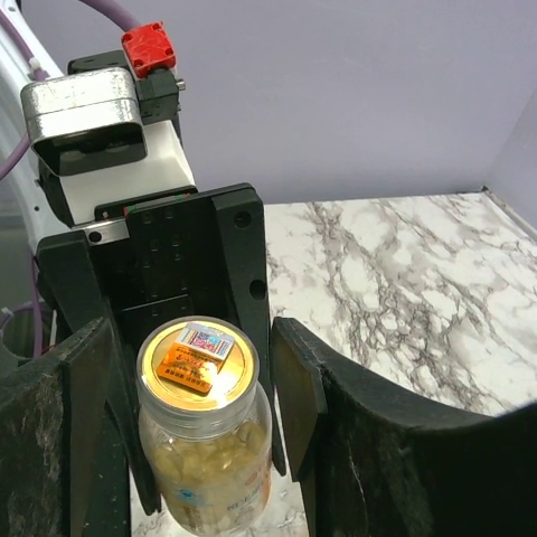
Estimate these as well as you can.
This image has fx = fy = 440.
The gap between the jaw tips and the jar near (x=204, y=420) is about 3 cm.
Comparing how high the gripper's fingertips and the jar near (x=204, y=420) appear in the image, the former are higher.
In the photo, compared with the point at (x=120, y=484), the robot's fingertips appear higher.
